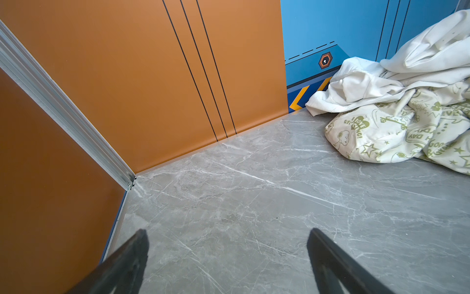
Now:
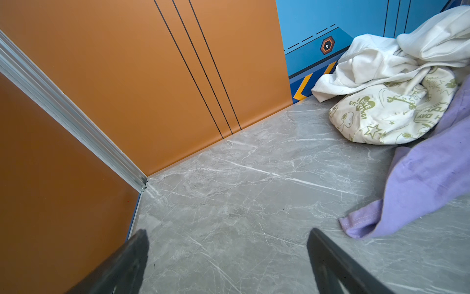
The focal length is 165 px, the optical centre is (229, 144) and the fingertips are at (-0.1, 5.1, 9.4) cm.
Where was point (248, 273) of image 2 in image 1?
[239, 282]
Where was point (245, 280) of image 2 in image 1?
[236, 289]
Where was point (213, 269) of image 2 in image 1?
[203, 276]
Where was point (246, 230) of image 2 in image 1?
[239, 237]
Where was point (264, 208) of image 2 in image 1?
[258, 215]
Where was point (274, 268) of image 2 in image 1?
[266, 277]
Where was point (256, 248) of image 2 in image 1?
[248, 256]
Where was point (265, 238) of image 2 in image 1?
[258, 246]
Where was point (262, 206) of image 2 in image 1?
[256, 213]
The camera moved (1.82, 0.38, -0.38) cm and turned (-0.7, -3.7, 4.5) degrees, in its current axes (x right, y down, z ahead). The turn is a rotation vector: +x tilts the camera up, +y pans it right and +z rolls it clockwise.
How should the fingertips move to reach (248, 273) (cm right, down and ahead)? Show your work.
In image 1: (239, 282)
Lens distortion: small
With the camera's turn undone = (239, 282) rotated by (0.7, 3.7, -4.5) degrees = (260, 278)
Disparity in x = 260 - 248 = 12 px
Pixels from centre = 260 - 229 = 31 px
Depth = (focal length · move right - pixels from centre · move ahead) / disparity = (165 · 1.82 - 31 · (-0.38)) / 12 = (300.3 - (-11.78)) / 12 = 312.08 / 12 = 26.0 cm
Right of the camera ≈ 3.0 cm
Down from the camera ≈ 19.1 cm
Offset = (right, down, depth) - fingertips = (3.0, 19.1, 26.0) - (-0.1, 5.1, 9.4) = (3.1, 14.0, 16.6) cm
Between the fingers? no
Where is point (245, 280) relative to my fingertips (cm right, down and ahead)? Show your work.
In image 1: (236, 289)
Lens distortion: small, but non-square pixels can throw off triangulation
Depth ≈ 26.3 cm
Right of the camera ≈ 2.5 cm
Down from the camera ≈ 20.3 cm
Offset = (right, down, depth) - fingertips = (2.5, 20.3, 26.3) - (-0.1, 5.1, 9.4) = (2.6, 15.2, 16.9) cm
Between the fingers? no
